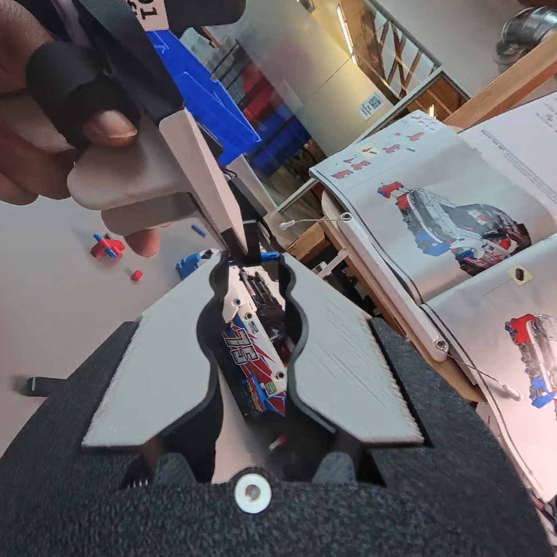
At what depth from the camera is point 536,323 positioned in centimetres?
35.8

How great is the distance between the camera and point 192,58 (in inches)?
28.04

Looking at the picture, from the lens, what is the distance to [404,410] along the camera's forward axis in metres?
0.071

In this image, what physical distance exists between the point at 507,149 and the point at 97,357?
557mm

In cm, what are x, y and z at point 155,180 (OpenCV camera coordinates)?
(-5.3, -4.1, 13.4)

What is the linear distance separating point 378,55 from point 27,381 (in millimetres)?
5305

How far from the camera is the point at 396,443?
64mm

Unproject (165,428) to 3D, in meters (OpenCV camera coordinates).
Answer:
(-0.023, 0.031, 0.063)

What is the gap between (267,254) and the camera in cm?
15.5

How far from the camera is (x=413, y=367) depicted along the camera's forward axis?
8.1 cm

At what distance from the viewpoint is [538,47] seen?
2269 mm

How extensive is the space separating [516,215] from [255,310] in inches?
13.08

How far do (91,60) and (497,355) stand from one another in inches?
16.33

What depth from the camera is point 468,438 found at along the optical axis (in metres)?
0.066

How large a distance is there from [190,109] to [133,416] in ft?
2.044

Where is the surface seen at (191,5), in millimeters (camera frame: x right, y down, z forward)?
(-51, -156, 185)

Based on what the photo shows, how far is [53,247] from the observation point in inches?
8.96

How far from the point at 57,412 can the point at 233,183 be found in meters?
0.615
